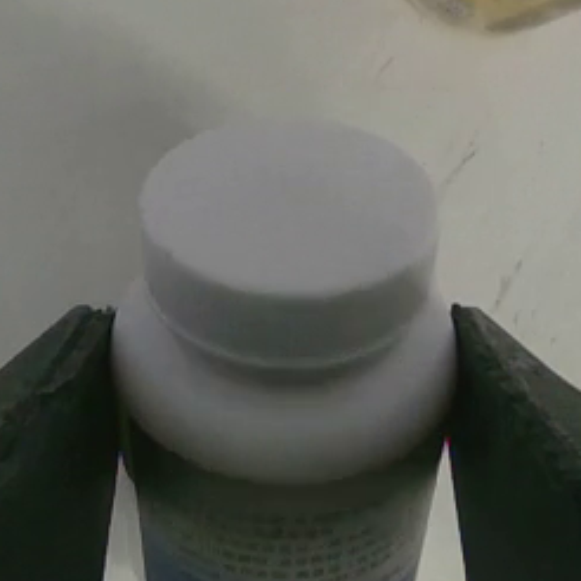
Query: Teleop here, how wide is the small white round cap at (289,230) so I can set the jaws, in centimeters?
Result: 3.4 centimeters
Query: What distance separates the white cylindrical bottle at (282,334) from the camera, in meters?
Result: 0.103 meters
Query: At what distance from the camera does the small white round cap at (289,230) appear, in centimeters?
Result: 10.8 centimeters
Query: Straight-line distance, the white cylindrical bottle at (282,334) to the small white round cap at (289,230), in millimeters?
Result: 13 millimeters
